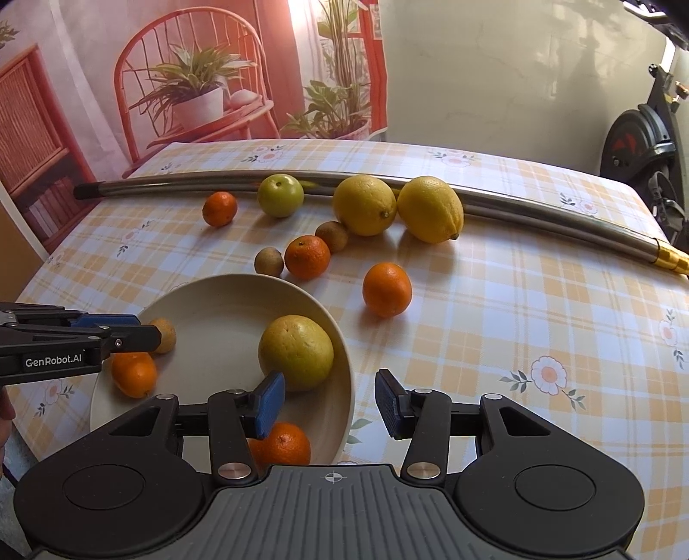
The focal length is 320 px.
Input: Suppose the frame were flipped horizontally; would the green apple then be leftward of the small orange located at <386, 288>?
Output: No
Input: A vertical partition drawn in the image halfway between the small orange located at <386, 288> and the green apple splits the picture in two. Which part holds the green apple: left or right?
Output: Left
Input: In a left-to-right mirrored copy of this picture, which half holds the part of the bowl located at <218, 315>: left or right?
Output: Right
